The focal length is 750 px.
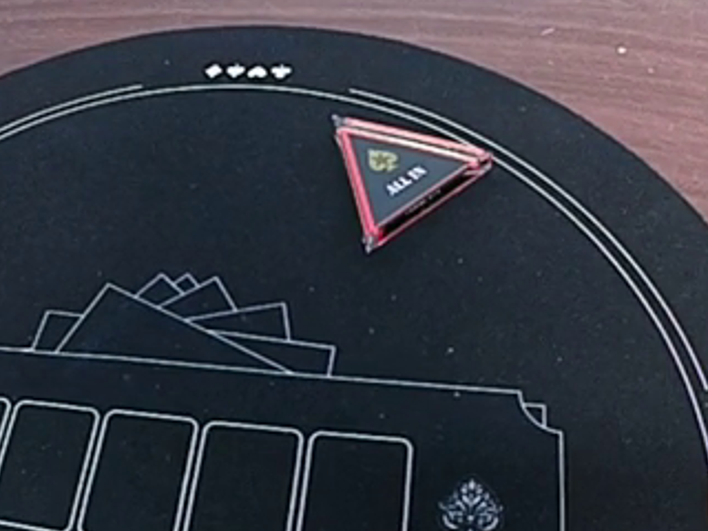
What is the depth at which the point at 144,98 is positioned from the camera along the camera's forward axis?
13.47 inches

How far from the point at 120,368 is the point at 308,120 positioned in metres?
0.14

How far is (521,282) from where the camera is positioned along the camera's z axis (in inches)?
10.84

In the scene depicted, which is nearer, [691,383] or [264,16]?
[691,383]

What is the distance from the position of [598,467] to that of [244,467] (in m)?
0.12

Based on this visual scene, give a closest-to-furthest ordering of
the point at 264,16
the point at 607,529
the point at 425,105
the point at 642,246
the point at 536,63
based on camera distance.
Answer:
the point at 607,529 → the point at 642,246 → the point at 425,105 → the point at 536,63 → the point at 264,16

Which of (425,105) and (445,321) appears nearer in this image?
(445,321)

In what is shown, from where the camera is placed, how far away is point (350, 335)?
262 mm

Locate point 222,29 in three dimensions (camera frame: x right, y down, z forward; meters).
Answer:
(-0.067, -0.123, 0.374)

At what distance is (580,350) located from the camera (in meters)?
0.26

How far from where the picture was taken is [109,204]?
0.988 ft

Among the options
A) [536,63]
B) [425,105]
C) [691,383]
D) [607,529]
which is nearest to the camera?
[607,529]

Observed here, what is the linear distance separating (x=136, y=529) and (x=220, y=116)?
0.618ft

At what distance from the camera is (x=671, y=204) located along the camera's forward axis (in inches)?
11.82

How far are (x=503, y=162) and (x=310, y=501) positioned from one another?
0.17 metres

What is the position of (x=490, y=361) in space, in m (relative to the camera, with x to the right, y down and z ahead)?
(0.047, 0.033, 0.255)

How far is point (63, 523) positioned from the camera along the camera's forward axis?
0.22 meters

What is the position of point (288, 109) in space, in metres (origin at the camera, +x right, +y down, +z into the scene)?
(-0.029, -0.070, 0.333)

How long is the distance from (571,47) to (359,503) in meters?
0.26

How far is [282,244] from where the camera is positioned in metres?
0.29

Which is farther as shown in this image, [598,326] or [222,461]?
[598,326]

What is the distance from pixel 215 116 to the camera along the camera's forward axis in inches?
13.10

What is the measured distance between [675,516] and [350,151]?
7.36 inches
